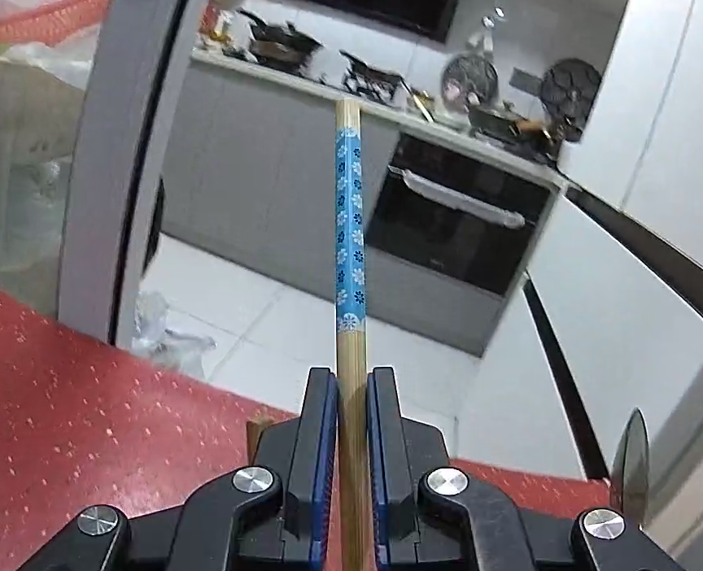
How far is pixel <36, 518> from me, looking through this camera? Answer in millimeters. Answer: ~265 mm
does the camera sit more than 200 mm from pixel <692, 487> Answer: yep
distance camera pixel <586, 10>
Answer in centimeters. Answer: ~183.5 cm
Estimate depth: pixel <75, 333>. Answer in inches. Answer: ~18.0 in
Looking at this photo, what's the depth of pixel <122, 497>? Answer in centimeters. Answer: ~31.5 cm
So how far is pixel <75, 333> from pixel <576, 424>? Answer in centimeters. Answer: ~70.6 cm
